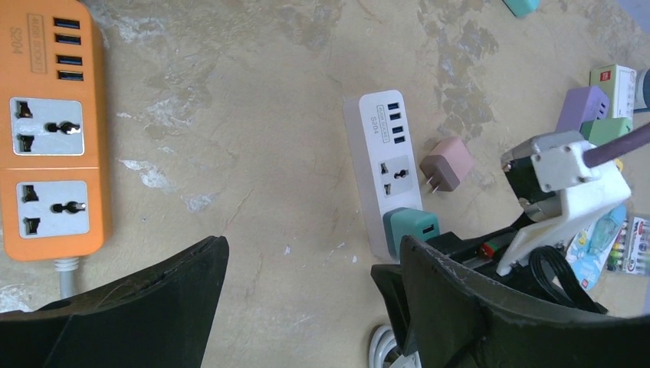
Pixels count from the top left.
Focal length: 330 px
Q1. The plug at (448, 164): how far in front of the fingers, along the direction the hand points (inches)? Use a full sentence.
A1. The axial distance from the jaws to the plug at (448, 164) is 6.4 inches.

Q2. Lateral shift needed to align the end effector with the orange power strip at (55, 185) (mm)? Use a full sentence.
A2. Seen from the wrist camera, the orange power strip at (55, 185) is offset from the fingertips by 159 millimeters to the left.

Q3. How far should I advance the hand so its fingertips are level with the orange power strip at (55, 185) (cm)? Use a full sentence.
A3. In the gripper's forward direction, the gap from the tips to the orange power strip at (55, 185) measures 5.3 centimeters.

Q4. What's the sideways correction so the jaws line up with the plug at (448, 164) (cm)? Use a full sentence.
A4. The sideways correction needed to align the end effector with the plug at (448, 164) is 12.9 centimeters to the right.

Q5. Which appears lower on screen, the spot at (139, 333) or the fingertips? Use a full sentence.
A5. In the 2D image, the spot at (139, 333) appears lower than the fingertips.

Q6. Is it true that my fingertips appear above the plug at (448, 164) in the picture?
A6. No.

